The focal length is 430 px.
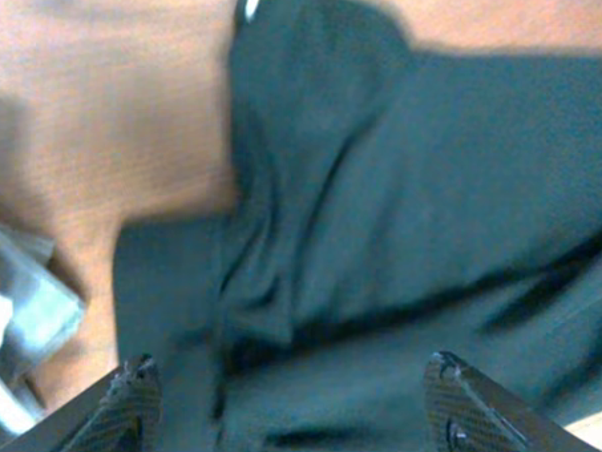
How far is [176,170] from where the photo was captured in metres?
0.293

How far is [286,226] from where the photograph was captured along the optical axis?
297 millimetres

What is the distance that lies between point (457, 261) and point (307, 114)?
152 millimetres

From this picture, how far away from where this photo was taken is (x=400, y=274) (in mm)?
304

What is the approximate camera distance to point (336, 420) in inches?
10.88

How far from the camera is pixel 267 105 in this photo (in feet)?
1.029

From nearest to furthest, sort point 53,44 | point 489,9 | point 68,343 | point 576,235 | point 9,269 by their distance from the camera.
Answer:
point 9,269, point 68,343, point 53,44, point 576,235, point 489,9

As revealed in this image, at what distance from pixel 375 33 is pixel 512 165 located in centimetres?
14.9

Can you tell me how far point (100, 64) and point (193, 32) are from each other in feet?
0.231

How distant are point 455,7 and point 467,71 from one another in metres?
0.059

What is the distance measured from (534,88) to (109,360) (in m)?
0.378

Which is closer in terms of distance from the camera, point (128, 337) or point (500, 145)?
point (128, 337)

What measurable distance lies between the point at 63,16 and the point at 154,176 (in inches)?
5.39

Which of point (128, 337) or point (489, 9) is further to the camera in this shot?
point (489, 9)

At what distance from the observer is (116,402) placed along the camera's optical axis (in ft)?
0.242

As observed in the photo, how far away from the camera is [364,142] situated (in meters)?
0.320

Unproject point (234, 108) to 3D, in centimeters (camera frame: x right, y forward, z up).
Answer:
(-4.8, 30.9, 8.5)

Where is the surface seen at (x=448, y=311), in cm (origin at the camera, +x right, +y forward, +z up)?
(10.3, 30.4, -6.0)

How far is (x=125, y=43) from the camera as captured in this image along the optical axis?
1.004 ft

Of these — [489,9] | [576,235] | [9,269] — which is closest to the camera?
[9,269]

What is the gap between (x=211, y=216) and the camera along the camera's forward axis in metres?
0.291

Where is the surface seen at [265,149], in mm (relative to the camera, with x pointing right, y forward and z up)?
(-26, 306, 54)

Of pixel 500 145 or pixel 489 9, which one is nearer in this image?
pixel 500 145
